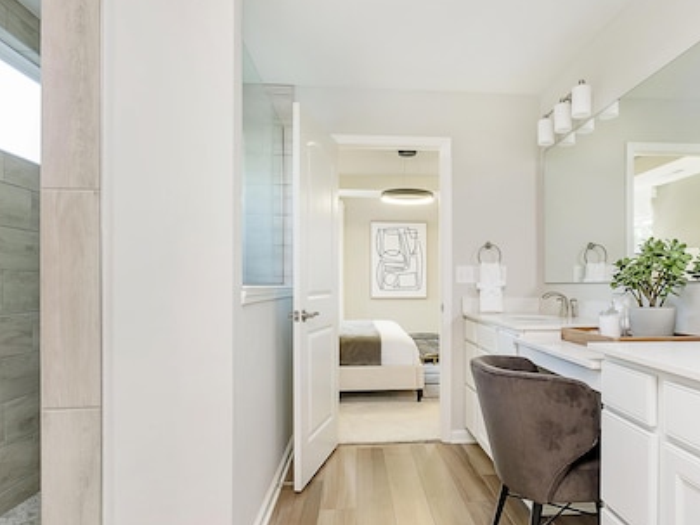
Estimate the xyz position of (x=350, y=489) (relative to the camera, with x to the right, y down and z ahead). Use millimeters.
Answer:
(13, 1204, 2439)

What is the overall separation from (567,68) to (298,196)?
1900 mm

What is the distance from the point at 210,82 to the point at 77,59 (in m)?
0.37

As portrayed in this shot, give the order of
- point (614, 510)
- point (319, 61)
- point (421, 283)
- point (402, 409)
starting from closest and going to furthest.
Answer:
1. point (614, 510)
2. point (319, 61)
3. point (402, 409)
4. point (421, 283)

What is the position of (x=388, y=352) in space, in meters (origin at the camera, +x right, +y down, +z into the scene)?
(0.36, 0.80, 4.08)

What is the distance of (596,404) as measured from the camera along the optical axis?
1507mm

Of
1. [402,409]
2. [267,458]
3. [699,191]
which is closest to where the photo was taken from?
[699,191]

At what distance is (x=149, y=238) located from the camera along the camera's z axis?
145cm

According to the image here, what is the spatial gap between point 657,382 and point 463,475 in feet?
5.49

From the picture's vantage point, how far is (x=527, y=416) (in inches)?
60.2

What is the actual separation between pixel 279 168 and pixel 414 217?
365 cm

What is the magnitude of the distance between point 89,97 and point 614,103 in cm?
232

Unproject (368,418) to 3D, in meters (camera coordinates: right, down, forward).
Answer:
(0.16, 1.25, 3.67)

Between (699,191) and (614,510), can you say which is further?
(699,191)

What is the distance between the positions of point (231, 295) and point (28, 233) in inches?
50.4

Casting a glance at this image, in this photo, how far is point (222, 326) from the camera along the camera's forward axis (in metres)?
1.57

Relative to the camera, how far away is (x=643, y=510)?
1158 millimetres

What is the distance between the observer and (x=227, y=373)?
1.58m

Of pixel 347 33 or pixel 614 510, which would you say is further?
pixel 347 33

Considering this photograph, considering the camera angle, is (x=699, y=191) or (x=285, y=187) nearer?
(x=699, y=191)

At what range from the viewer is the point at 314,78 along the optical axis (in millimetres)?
3223

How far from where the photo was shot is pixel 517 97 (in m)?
3.30

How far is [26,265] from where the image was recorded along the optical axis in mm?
2262
